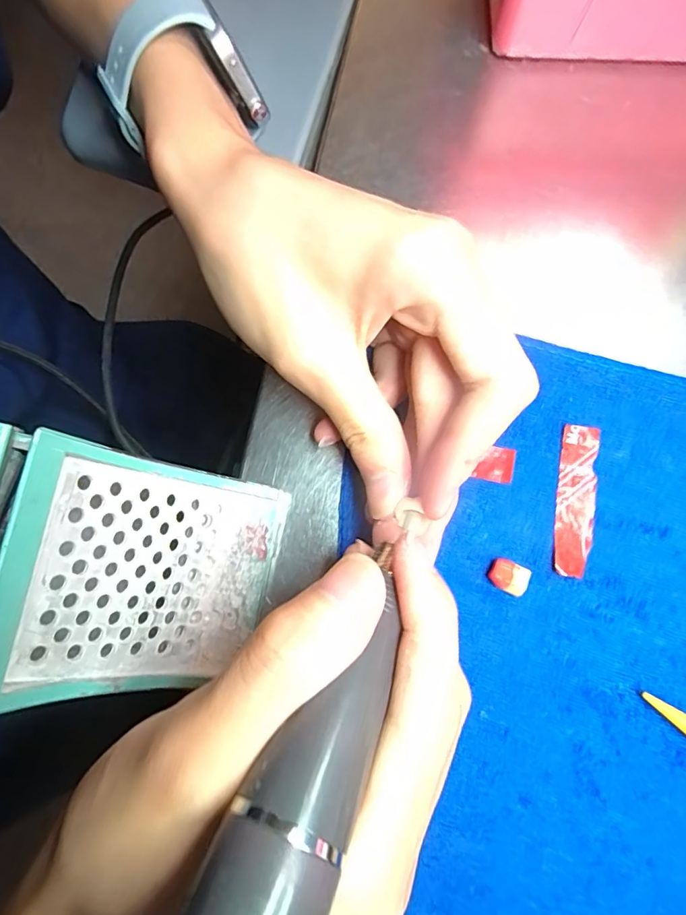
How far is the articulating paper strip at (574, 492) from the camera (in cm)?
19.2
